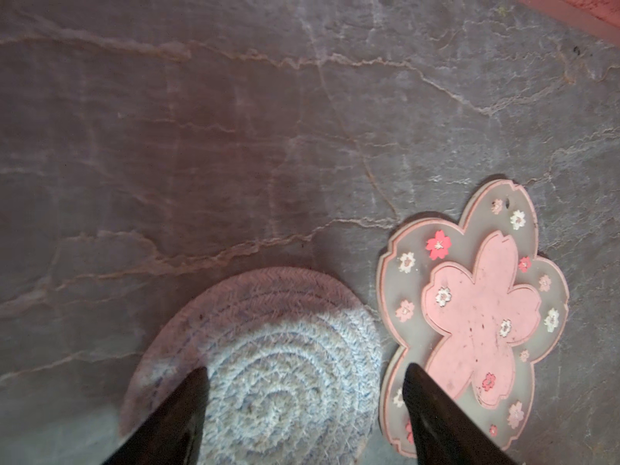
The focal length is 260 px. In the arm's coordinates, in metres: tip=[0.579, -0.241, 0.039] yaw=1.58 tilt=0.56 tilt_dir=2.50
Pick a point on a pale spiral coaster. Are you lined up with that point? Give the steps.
Pale spiral coaster: at (279, 330)
Going straight down, the gripper lands at: (294, 359)
Error right in the picture ≈ -0.007 m
Error up in the picture ≈ 0.013 m
Picture right, in the arm's axes = (cos(yaw), sin(yaw)) = (cos(1.58), sin(1.58)) = (-0.009, 1.000)
Picture up, in the arm's axes = (-sin(yaw), cos(yaw)) = (-1.000, -0.009)
Move = error right · picture right + error up · picture up = -0.007 · (-0.009, 1.000) + 0.013 · (-1.000, -0.009) = (-0.013, -0.007) m
Target = tip + move = (0.579, -0.241) + (-0.013, -0.007) = (0.566, -0.248) m
Distance to move = √((-0.013)² + (-0.007)²) = 0.015 m
Lined up (within 0.02 m)? 0.015 < 0.02, so yes
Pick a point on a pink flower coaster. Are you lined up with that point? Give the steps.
Pink flower coaster: at (473, 307)
Going straight down, the gripper lands at: (294, 359)
Error right in the picture ≈ 0.108 m
Error up in the picture ≈ 0.008 m
Picture right, in the arm's axes = (cos(yaw), sin(yaw)) = (cos(1.58), sin(1.58)) = (-0.009, 1.000)
Picture up, in the arm's axes = (-sin(yaw), cos(yaw)) = (-1.000, -0.009)
Move = error right · picture right + error up · picture up = 0.108 · (-0.009, 1.000) + 0.008 · (-1.000, -0.009) = (-0.009, 0.108) m
Target = tip + move = (0.579, -0.241) + (-0.009, 0.108) = (0.570, -0.133) m
Distance to move = √((-0.009)² + 0.108²) = 0.108 m
Lined up (within 0.02 m)? 0.108 ≥ 0.02, so no
